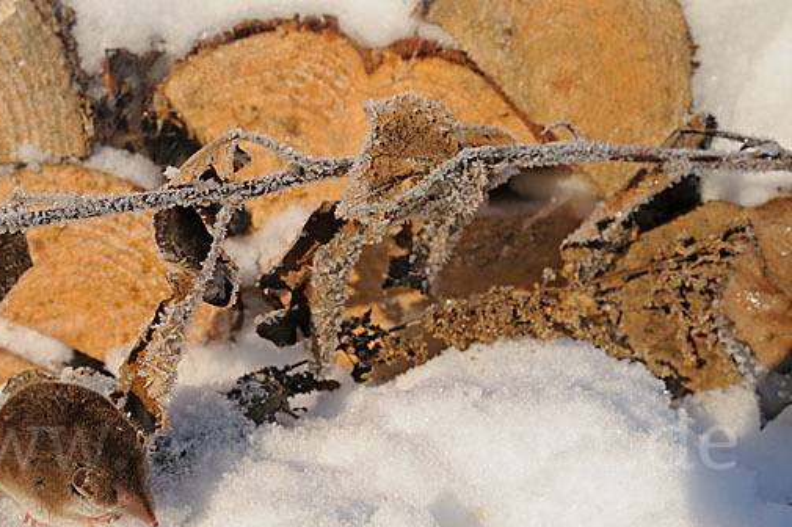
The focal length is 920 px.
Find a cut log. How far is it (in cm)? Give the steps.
Location: (319, 91)
Endpoints: (156, 94), (497, 91)
Span in the image = √((497 - 156)² + (94 - 91)²) = 341 px
True span ≈ 11.7 cm
Depth = focal length × true span / span in the image = 920 × 11.7 / 341 = 31.6 cm
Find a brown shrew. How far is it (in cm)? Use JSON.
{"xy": [63, 458], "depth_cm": 25.0}
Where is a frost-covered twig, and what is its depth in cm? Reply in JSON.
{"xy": [124, 204], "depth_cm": 24.1}
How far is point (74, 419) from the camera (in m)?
0.249
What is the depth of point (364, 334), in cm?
31.8
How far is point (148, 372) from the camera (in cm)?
26.2
